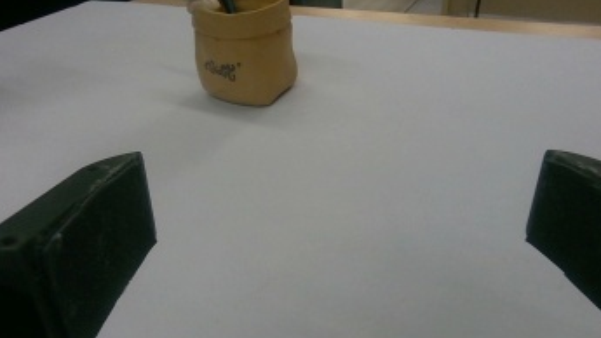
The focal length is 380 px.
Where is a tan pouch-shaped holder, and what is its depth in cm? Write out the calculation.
Position in the image: (246, 47)
Endpoints: (196, 51), (291, 41)
Apparent size = √((291 − 196)² + (51 − 41)²) = 96 px
Real size ≈ 7.7 cm
Depth = focal length × real size ÷ apparent size = 380 × 7.7 ÷ 96 = 30.5 cm
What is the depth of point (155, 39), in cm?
47.2
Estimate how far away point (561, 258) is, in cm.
8.3
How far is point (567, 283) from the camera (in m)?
0.17
